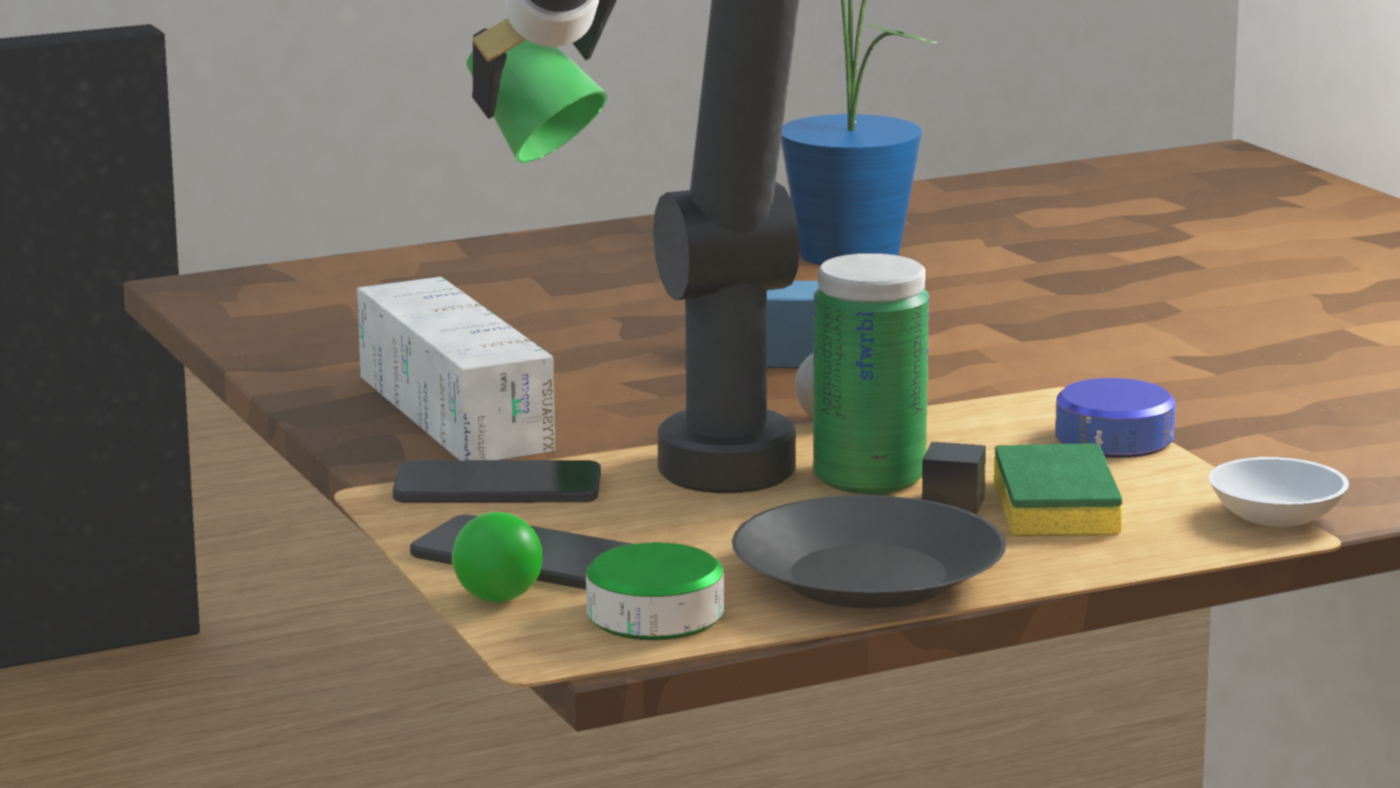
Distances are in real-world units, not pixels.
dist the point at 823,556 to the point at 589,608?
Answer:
The distance is about 0.18 metres.
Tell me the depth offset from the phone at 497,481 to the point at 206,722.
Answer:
Around 1.56 metres deeper.
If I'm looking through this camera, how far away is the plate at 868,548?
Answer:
Roughly 2.11 metres.
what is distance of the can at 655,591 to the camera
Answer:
It's 1.96 metres away.
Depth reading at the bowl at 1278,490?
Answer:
The depth is 2.20 metres.
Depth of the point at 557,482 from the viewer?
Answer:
Around 2.22 metres.
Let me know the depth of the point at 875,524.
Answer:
That's 2.13 metres.
